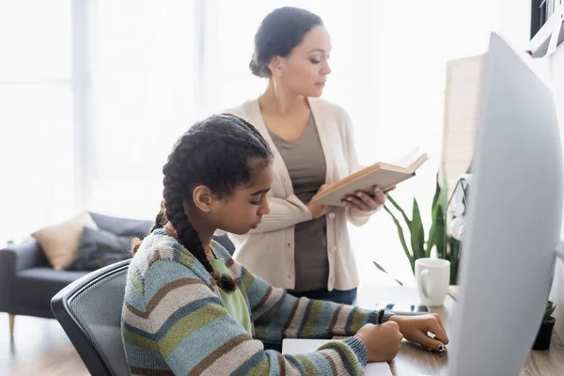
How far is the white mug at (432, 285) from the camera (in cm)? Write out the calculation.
Endpoints: (431, 258), (431, 306)
Actual size ~ 11.5 cm
Apparent size = 306 - 258 = 48 px
Focal length ~ 620 px
Depth = focal length * actual size / apparent size = 620 * 11.5 / 48 = 148.5 cm
